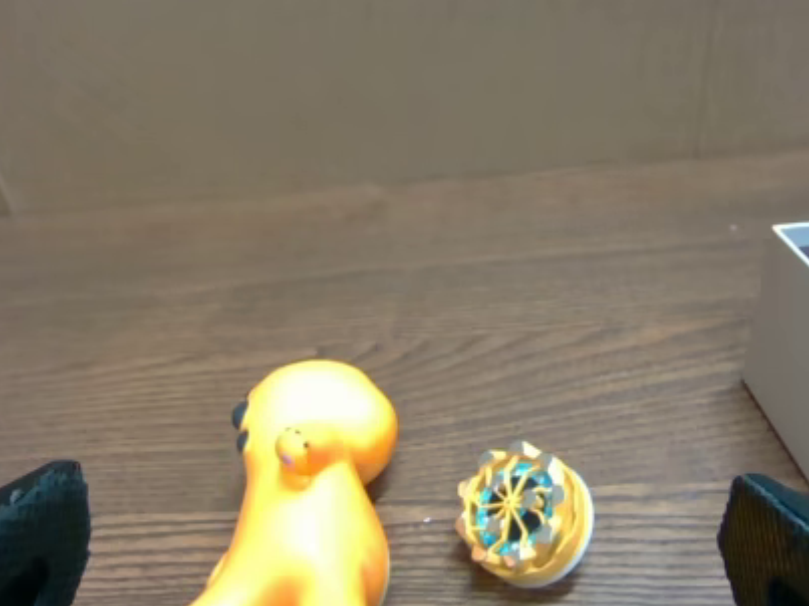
If the orange dinosaur toy at <302, 570> is pushed straight away from the small round gold toy at <524, 522>, which way does the orange dinosaur toy at <302, 570> slide in the image, right or left?
left

If this image were projected onto a thin translucent screen, which side of the orange dinosaur toy at <302, 570> would the small round gold toy at <524, 522> seem to be on, left or right, to someone standing beside the projector?
right

